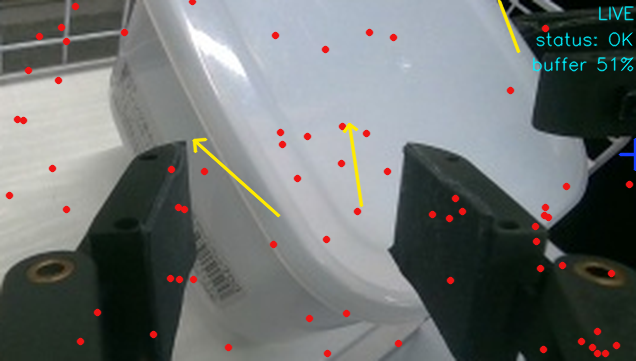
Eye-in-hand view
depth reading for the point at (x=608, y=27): 21cm
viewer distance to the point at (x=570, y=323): 7cm
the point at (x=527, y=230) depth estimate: 8cm
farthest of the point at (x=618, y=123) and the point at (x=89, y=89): the point at (x=89, y=89)
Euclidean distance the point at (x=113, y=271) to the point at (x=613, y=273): 7cm
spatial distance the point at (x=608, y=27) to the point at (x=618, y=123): 7cm
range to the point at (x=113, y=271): 8cm
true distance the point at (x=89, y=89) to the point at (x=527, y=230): 18cm
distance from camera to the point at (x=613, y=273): 7cm
